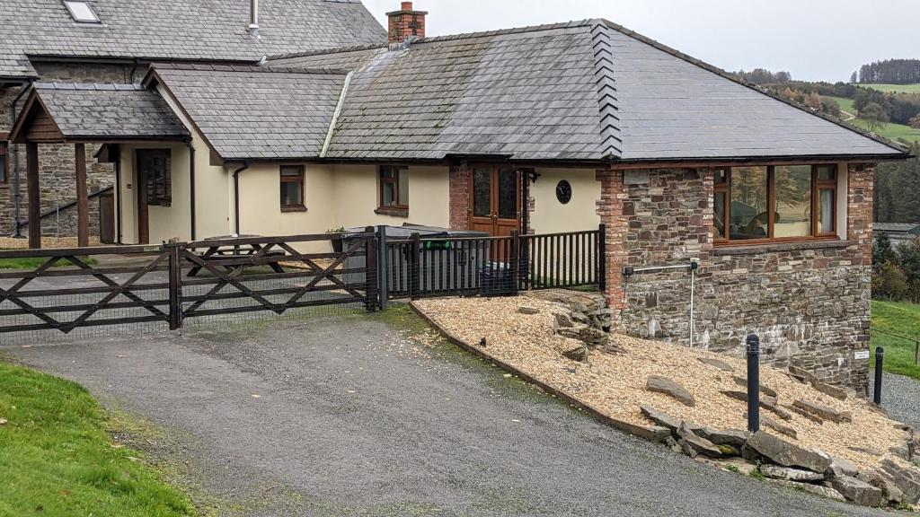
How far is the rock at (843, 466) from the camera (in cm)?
1234.4
